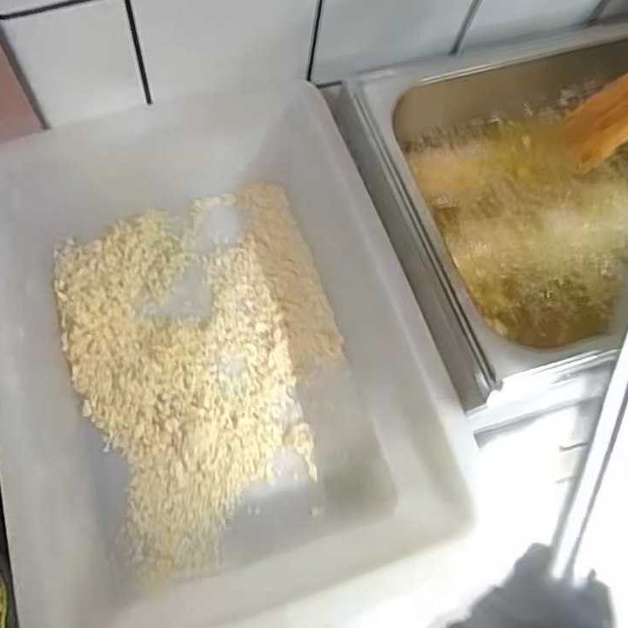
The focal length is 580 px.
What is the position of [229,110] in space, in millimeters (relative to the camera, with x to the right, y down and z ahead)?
(-86, -204, 565)

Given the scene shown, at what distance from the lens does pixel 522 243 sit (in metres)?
0.566

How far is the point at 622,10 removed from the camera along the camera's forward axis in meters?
0.658

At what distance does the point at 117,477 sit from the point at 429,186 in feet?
1.323

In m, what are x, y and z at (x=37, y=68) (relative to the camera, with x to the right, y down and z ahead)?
(-0.223, -0.197, 0.437)

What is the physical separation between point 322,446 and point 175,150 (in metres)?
0.329

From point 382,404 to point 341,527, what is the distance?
0.383 ft

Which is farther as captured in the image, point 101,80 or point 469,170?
point 469,170

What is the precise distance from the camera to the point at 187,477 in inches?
20.81

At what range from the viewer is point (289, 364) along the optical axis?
0.575m

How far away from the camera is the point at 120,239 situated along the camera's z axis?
1.980 ft

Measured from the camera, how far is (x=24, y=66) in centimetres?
43.7

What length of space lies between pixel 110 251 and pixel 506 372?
40.0 centimetres

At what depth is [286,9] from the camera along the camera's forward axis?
490mm

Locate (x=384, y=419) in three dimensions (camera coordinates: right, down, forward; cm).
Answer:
(6.3, 9.9, 56.9)

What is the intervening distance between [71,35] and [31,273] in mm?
258

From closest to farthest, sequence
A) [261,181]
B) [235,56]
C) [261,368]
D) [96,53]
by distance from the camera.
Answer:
[96,53] < [235,56] < [261,368] < [261,181]

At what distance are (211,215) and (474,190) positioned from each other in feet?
0.902

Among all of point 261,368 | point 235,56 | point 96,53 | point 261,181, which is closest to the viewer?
point 96,53

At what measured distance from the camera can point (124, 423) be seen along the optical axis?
0.536 meters

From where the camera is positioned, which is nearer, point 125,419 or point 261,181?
point 125,419

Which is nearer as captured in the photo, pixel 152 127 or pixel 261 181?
pixel 152 127

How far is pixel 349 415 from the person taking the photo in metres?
0.574
